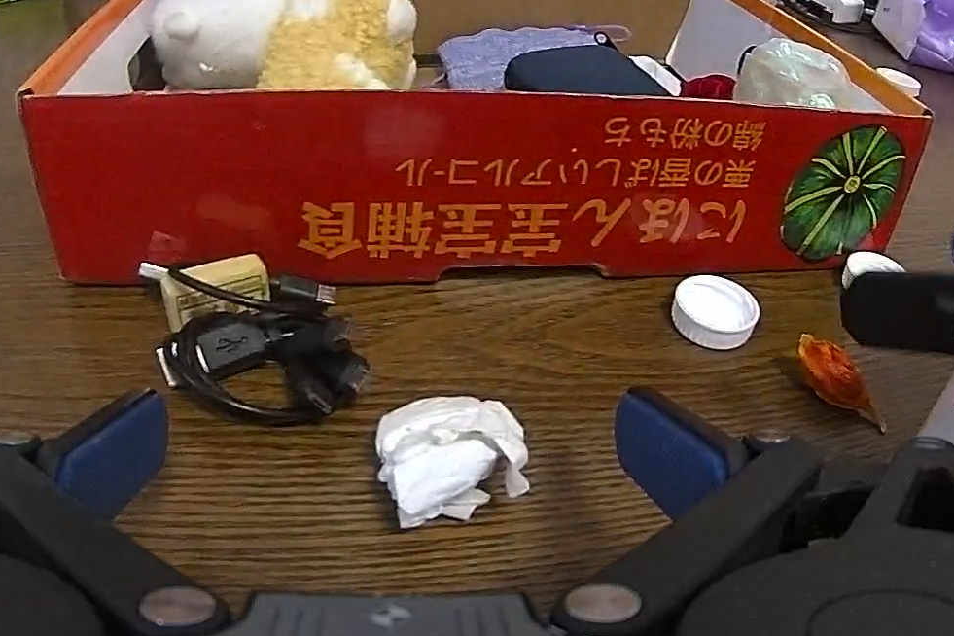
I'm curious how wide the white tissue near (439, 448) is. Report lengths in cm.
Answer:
Just about 3.4 cm.
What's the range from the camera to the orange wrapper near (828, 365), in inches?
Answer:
The depth is 7.6 in.
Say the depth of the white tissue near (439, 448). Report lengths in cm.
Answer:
It's roughly 15.7 cm from the lens.
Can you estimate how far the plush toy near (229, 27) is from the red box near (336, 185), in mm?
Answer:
117 mm
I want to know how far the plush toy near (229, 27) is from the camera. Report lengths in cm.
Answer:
29.6 cm or so.
